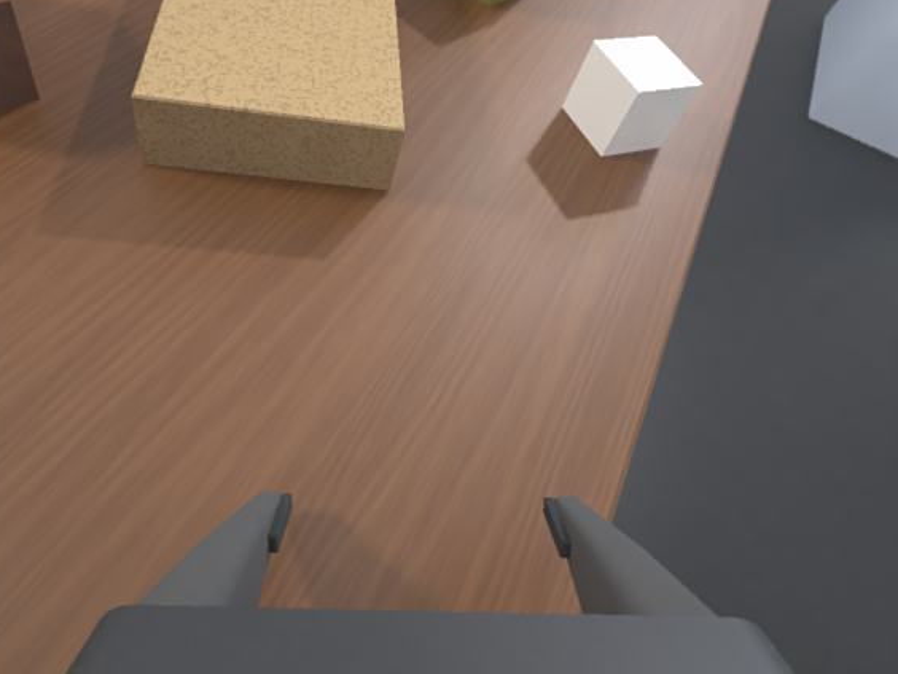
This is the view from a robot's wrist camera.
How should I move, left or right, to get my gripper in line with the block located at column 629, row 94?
right
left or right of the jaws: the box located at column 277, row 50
left
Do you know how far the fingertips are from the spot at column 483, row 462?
about 0.031 meters
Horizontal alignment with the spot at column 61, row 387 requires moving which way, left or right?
left
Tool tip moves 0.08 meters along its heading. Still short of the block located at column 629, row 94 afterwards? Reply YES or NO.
YES
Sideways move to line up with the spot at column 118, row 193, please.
left: 0.101 meters
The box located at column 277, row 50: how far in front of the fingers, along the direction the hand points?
about 0.101 meters
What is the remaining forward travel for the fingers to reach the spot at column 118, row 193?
about 0.073 meters
